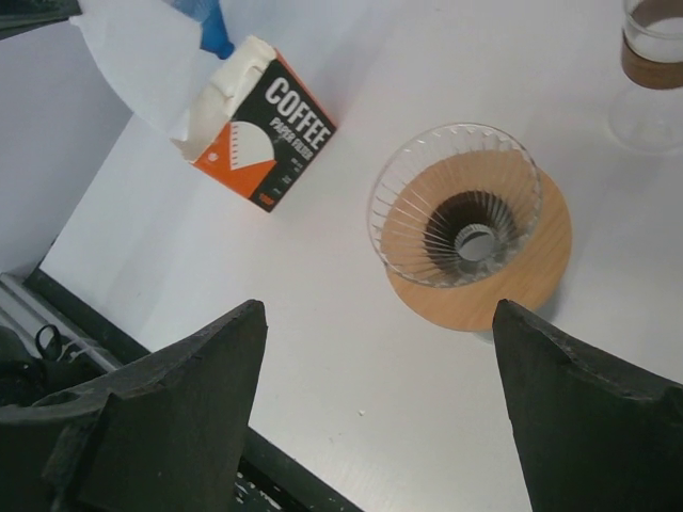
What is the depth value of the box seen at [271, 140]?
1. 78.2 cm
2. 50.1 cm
2
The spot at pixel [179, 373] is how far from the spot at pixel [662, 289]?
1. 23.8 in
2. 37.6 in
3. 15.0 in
3
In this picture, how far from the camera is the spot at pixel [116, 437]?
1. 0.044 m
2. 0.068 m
2
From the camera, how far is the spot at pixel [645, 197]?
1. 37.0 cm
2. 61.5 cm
1
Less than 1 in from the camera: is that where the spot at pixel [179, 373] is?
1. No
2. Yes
1
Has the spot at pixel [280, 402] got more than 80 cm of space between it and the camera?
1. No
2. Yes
1
